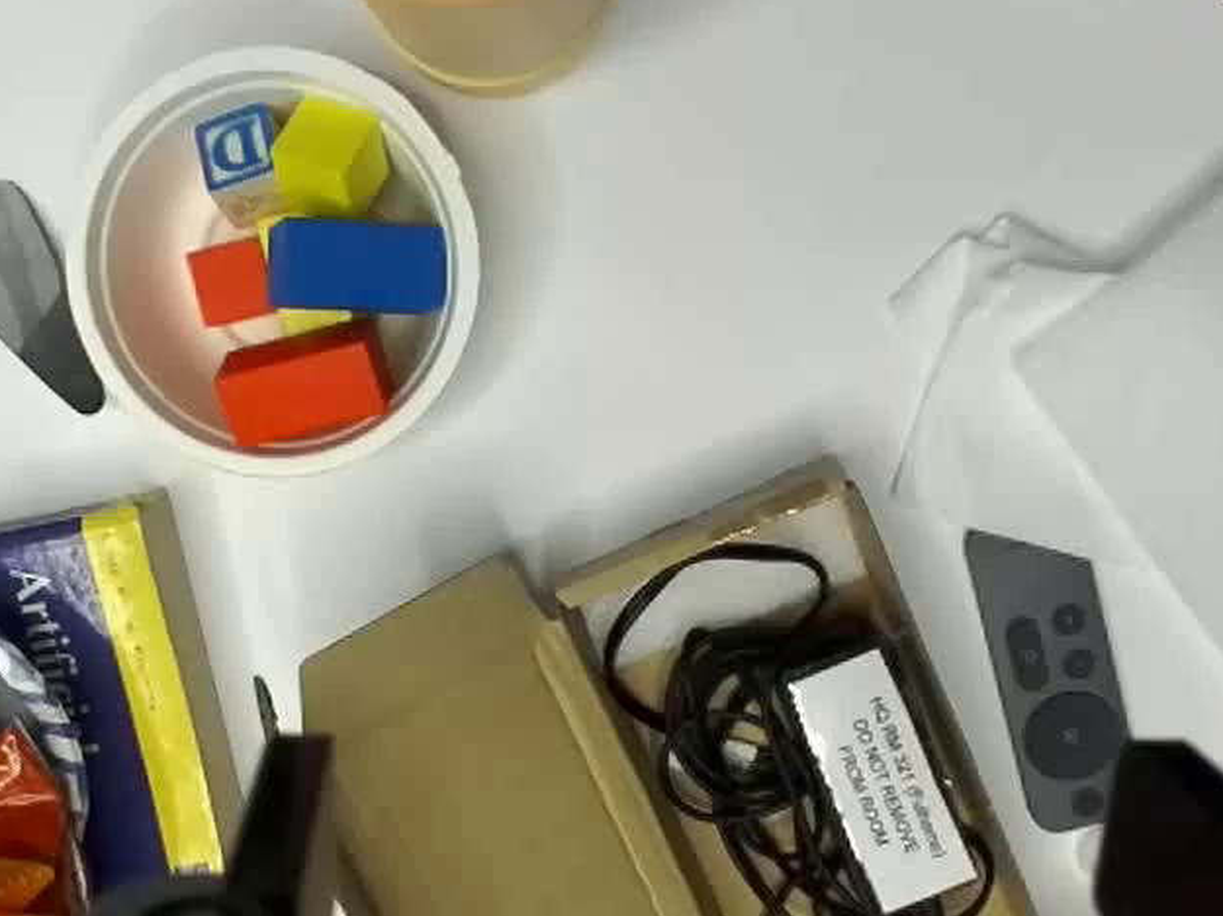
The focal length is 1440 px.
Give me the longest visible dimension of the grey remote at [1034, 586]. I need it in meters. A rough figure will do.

around 0.12 meters

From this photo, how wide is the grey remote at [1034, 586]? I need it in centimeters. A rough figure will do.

around 5 centimeters

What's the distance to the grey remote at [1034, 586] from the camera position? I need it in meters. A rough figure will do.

around 0.59 meters

